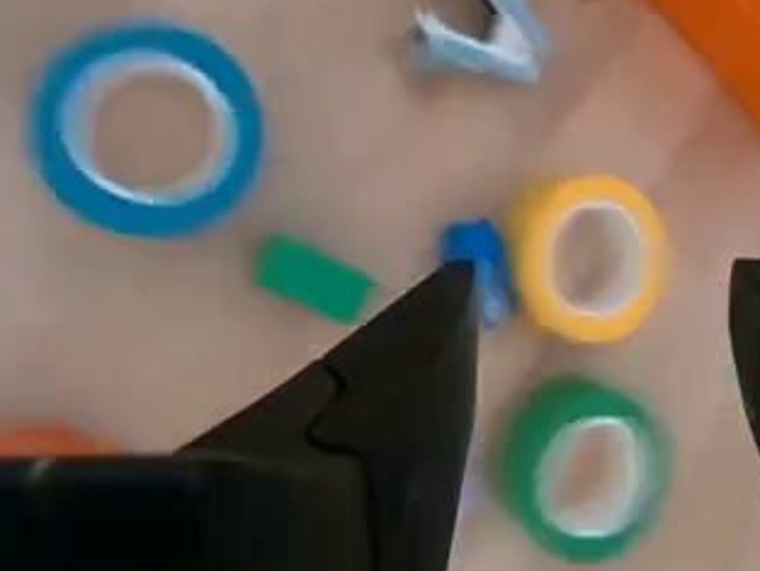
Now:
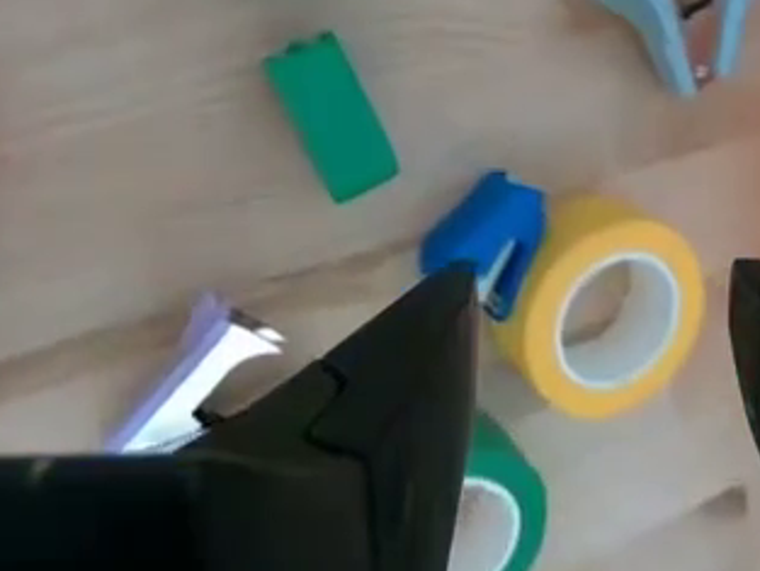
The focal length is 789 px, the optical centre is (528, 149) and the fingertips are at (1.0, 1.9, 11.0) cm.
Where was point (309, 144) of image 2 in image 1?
[315, 304]
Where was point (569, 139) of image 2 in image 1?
[483, 163]
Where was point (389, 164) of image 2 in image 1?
[366, 282]
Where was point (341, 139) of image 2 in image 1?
[327, 290]
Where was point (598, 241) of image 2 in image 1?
[545, 215]
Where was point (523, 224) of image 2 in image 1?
[485, 245]
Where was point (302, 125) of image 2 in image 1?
[298, 300]
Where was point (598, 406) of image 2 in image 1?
[630, 322]
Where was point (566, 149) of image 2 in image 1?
[485, 171]
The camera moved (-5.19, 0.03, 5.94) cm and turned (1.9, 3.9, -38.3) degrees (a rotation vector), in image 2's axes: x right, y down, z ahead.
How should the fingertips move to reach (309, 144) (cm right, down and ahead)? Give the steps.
Same point in image 1: (315, 304)
Lens distortion: small
Corrected for the turn = (315, 304) rotated by (-1.9, -3.9, 38.3) degrees = (198, 145)
Parallax in x = 198 - 309 = -111 px
Pixels from centre = 198 - 528 = -330 px
Depth = (focal length * move right - pixels from centre * move ahead) / parallax = (789 * (-5.19) - (-330) * 5.94) / (-111) = (-4094.91 - (-1960.2)) / (-111) = -2134.71 / (-111) = 19.2 cm
Right of the camera = (x - centre x) * depth / focal length = (309 - 528) * 19.2 / 789 = -5.3 cm
Down from the camera = (y - centre y) * depth / focal length = (144 - 149) * 19.2 / 789 = -0.1 cm
Offset = (right, down, depth) - fingertips = (-5.3, -0.1, 19.2) - (1.0, 1.9, 11.0) = (-6.3, -2.0, 8.2) cm
Between the fingers? no
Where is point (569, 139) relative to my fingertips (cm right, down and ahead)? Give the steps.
Same point in image 1: (483, 163)
Lens distortion: small
Corrected for the turn = (483, 163) rotated by (-1.9, -3.9, 38.3) degrees = (425, 139)
Parallax in x = 425 - 569 = -144 px
Pixels from centre = 425 - 528 = -103 px
Depth = (focal length * move right - pixels from centre * move ahead) / parallax = (789 * (-5.19) - (-103) * 5.94) / (-144) = (-4094.91 - (-611.82)) / (-144) = -3483.09 / (-144) = 24.2 cm
Right of the camera = (x - centre x) * depth / focal length = (569 - 528) * 24.2 / 789 = 1.3 cm
Down from the camera = (y - centre y) * depth / focal length = (139 - 149) * 24.2 / 789 = -0.3 cm
Offset = (right, down, depth) - fingertips = (1.3, -0.3, 24.2) - (1.0, 1.9, 11.0) = (0.3, -2.2, 13.2) cm
Between the fingers? no
